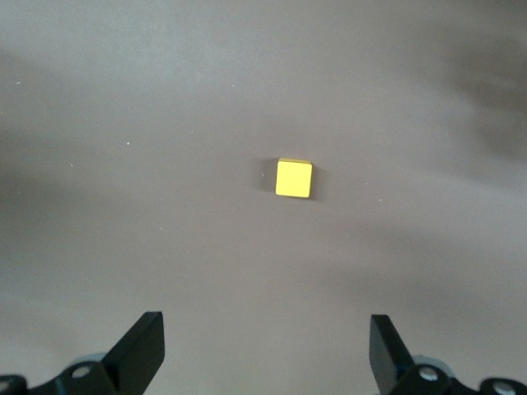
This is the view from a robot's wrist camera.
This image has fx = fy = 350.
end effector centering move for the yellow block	16 millimetres to the right, 50 millimetres up
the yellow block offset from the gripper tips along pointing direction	374 millimetres
